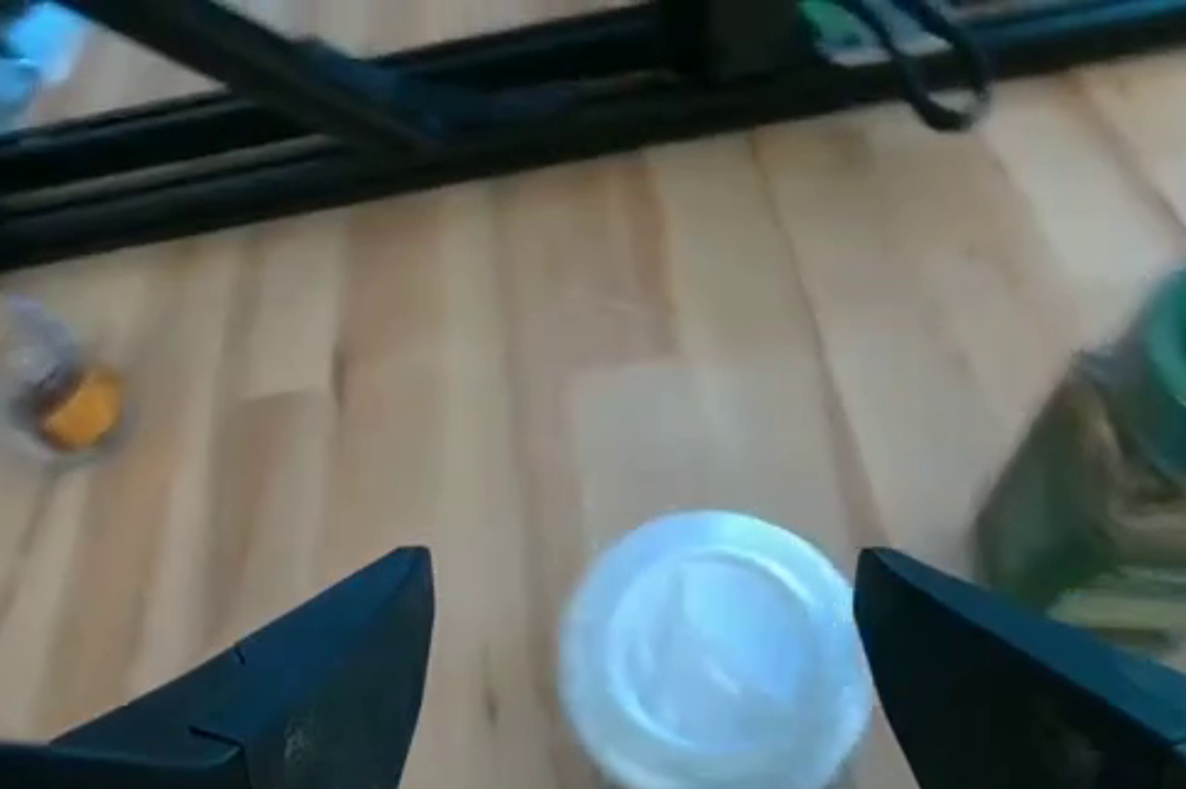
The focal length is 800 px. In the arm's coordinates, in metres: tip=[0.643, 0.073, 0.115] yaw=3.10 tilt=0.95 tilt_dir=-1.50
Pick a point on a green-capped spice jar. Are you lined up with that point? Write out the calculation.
Green-capped spice jar: at (1165, 501)
Where the gripper would land if lowered straight down: (655, 609)
Offset right in the picture ≈ 0.087 m
Offset up in the picture ≈ 0.023 m
Picture right, in the arm's axes = (cos(yaw), sin(yaw)) = (cos(3.10), sin(3.10)) = (-0.999, 0.042)
Picture up, in the arm's axes = (-sin(yaw), cos(yaw)) = (-0.042, -0.999)
Move = offset right · picture right + offset up · picture up = 0.087 · (-0.999, 0.042) + 0.023 · (-0.042, -0.999) = (-0.088, -0.019) m
Goal = tip + move = (0.643, 0.073) + (-0.088, -0.019) = (0.555, 0.054) m
Distance to move = √((-0.088)² + (-0.019)²) = 0.090 m
Lined up (within 0.02 m)? 0.090 ≥ 0.02, so no
